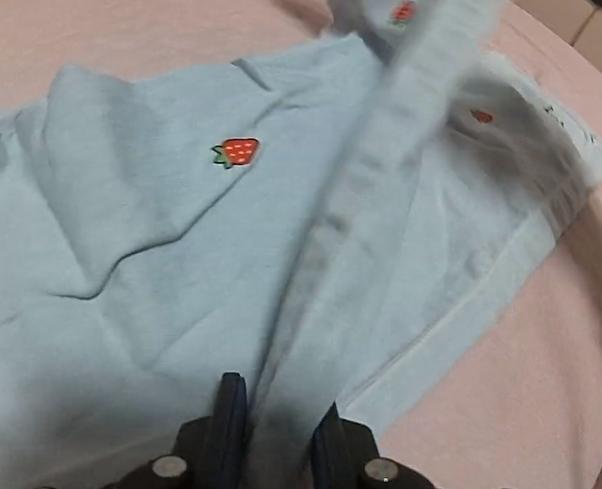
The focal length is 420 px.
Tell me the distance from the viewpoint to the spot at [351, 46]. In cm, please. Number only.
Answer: 23.6
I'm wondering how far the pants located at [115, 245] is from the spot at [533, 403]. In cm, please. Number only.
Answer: 17.8
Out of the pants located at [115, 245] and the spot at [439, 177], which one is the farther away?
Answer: spot at [439, 177]
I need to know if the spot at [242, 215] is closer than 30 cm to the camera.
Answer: Yes
